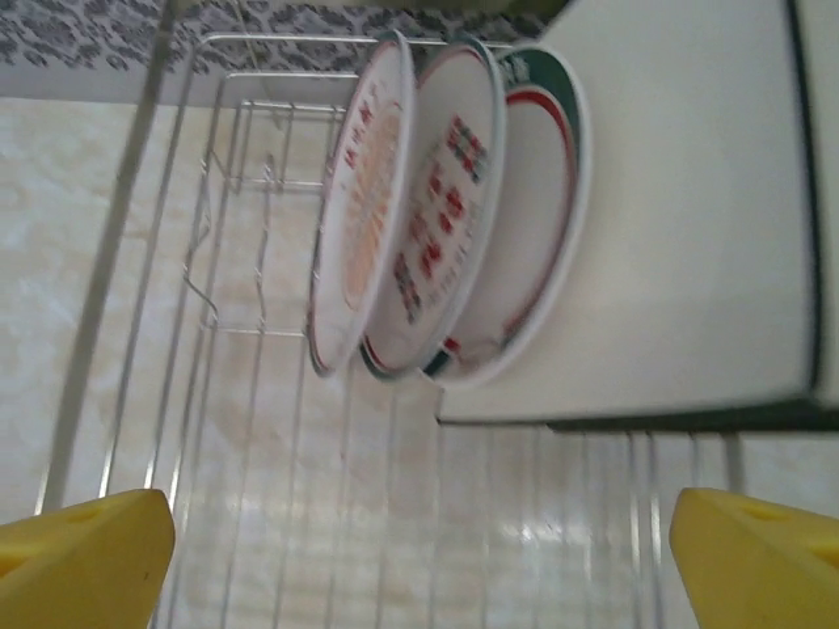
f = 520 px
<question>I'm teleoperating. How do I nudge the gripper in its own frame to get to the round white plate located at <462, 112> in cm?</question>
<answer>Estimate: 2.2 centimetres to the right, 5.4 centimetres up and 20.9 centimetres forward.</answer>
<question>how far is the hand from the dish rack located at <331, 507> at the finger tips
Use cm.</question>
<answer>It's 26.0 centimetres.</answer>
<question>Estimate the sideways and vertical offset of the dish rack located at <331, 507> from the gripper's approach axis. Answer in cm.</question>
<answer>Aligning the claw with the dish rack located at <331, 507> in the gripper frame takes 5.7 centimetres to the left and 18.1 centimetres down.</answer>
